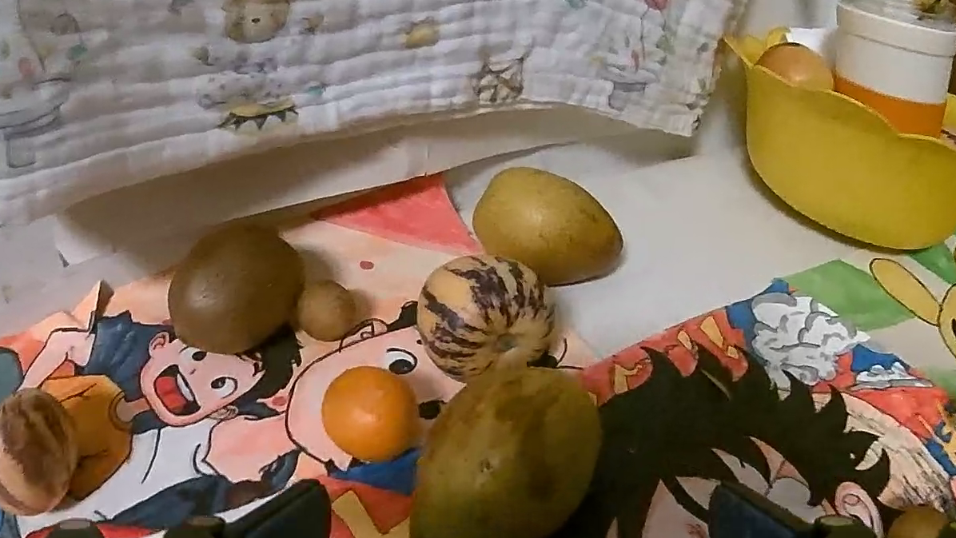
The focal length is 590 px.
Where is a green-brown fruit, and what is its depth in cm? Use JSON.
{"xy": [511, 449], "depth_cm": 16.0}
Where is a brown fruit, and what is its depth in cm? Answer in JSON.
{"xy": [236, 287], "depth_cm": 23.2}
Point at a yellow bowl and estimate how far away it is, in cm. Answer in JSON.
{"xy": [889, 189], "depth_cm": 28.9}
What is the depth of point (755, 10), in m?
0.365
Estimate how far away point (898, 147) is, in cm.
26.2
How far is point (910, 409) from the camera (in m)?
0.228
